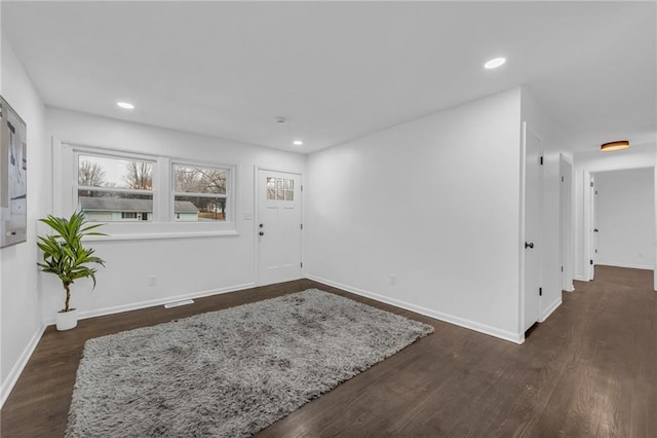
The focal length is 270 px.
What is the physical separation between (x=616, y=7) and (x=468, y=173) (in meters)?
1.55

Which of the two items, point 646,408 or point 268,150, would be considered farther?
point 268,150

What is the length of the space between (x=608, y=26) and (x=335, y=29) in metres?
1.77

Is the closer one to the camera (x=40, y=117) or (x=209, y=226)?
(x=40, y=117)

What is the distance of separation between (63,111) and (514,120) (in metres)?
4.87

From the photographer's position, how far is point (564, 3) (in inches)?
61.4

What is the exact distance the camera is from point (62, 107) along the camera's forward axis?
3.08 metres

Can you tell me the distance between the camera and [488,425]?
5.26 ft

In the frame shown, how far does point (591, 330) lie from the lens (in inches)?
116

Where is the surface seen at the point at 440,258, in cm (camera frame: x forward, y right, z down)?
(320, 133, 47)

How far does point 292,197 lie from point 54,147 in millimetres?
3235

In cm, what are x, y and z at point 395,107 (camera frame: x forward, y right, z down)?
(309, 77, -127)

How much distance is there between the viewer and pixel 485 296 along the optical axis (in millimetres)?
2832

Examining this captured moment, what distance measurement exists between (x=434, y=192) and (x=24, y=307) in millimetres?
4144

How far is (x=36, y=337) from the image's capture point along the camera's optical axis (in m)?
2.61

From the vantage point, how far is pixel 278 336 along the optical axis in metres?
2.70

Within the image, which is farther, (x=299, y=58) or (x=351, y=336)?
(x=351, y=336)

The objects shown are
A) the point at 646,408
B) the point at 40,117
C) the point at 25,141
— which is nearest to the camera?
the point at 646,408

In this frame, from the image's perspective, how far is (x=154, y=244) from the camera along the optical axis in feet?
12.1

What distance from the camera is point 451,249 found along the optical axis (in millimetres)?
3109

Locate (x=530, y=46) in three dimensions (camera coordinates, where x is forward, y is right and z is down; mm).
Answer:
(1959, 1461, -1245)

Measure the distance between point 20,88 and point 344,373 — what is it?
3.40m

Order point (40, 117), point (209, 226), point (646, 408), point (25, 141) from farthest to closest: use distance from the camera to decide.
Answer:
point (209, 226)
point (40, 117)
point (25, 141)
point (646, 408)
